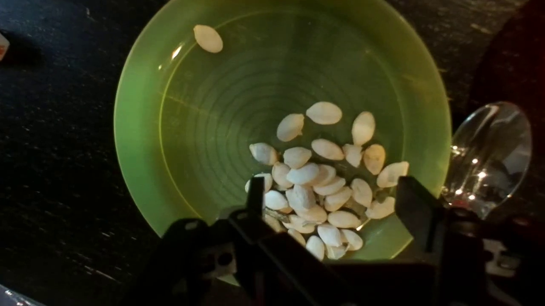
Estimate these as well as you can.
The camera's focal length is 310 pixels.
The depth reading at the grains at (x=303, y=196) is nineteen centimetres.
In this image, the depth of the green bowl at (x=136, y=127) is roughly nineteen centimetres.
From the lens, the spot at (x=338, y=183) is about nineteen centimetres away.
